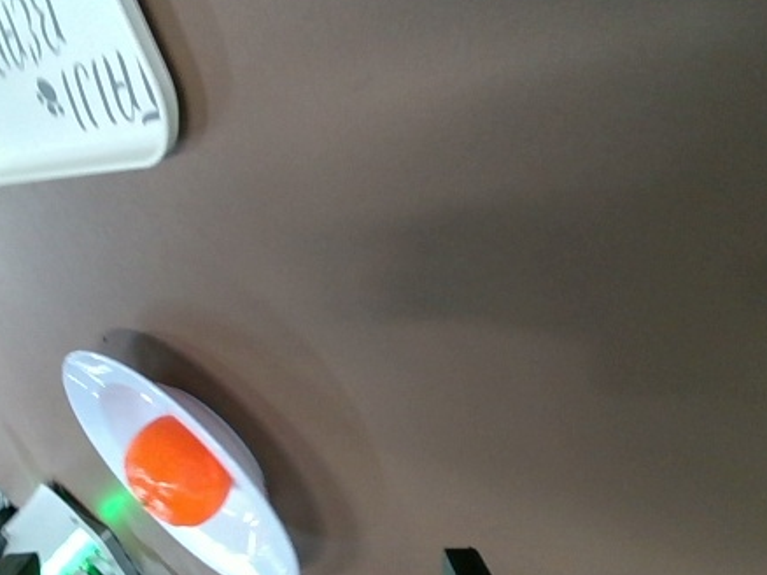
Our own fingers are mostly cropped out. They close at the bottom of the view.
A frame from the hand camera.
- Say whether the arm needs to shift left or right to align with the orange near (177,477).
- Left
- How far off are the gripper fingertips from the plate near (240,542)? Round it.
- About 33 cm
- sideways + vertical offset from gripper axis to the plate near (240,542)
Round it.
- Left 2 cm, down 14 cm
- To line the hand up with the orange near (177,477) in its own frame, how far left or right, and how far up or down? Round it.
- Left 6 cm, down 7 cm
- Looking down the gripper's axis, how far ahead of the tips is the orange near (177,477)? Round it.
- About 25 cm
